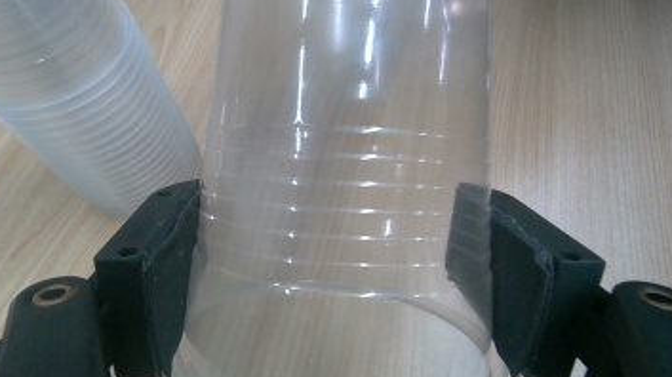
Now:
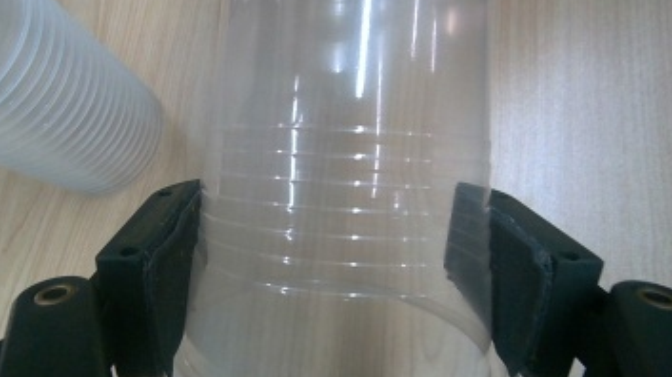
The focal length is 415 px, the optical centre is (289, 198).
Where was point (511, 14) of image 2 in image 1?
[517, 126]
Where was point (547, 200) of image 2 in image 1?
hidden
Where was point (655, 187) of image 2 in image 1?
hidden
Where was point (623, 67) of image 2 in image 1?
[610, 184]
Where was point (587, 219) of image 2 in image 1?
hidden
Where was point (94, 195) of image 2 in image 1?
[117, 217]
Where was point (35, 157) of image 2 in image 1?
[86, 163]
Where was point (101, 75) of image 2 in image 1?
[164, 106]
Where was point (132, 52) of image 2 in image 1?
[180, 100]
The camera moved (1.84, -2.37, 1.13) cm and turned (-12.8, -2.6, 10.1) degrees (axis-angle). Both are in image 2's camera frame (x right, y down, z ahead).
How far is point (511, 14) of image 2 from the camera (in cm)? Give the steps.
Match in image 1: (517, 126)
Lens distortion: small
Corrected for the turn = (517, 126) rotated by (12.8, 2.6, -10.1) degrees = (535, -25)
Parallax in y = -25 - 14 = -39 px
Pixels from centre = -25 - 198 = -223 px
Depth = (focal length * move down - pixels from centre * move ahead) / parallax = (415 * (-2.37) - (-223) * 1.13) / (-39) = (-983.55 - (-251.99)) / (-39) = -731.56 / (-39) = 18.8 cm
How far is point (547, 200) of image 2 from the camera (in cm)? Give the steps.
Match in image 1: hidden, so can't triangulate
Estimated depth ≈ 17.5 cm
